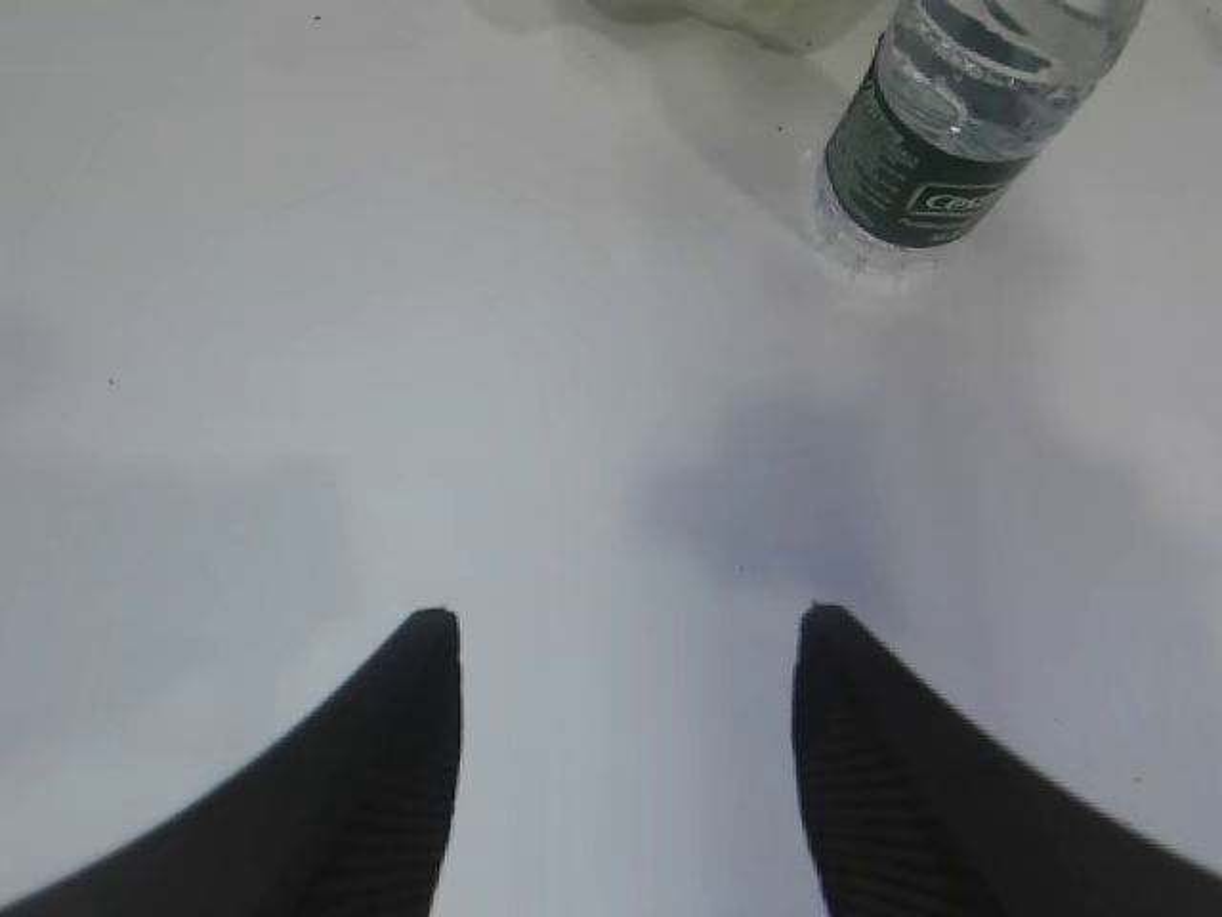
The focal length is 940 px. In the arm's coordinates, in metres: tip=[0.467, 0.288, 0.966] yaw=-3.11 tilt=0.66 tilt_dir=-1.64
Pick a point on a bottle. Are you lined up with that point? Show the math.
Bottle: at (974, 81)
Where the gripper would land if it went straight down: (573, 694)
Error right in the image ≈ 0.101 m
Error up in the image ≈ 0.159 m
Image right, in the arm's axes = (cos(yaw), sin(yaw)) = (cos(-3.11), sin(-3.11)) = (-1.000, -0.032)
Image up, in the arm's axes = (-sin(yaw), cos(yaw)) = (0.032, -1.000)
Move = error right × image right + error up × image up = 0.101 × (-1.000, -0.032) + 0.159 × (0.032, -1.000) = (-0.096, -0.162) m
New position = tip + move = (0.467, 0.288) + (-0.096, -0.162) = (0.371, 0.126) m
Distance to move = √((-0.096)² + (-0.162)²) = 0.188 m
Lined up (within 0.02 m)? 0.188 ≥ 0.02, so no
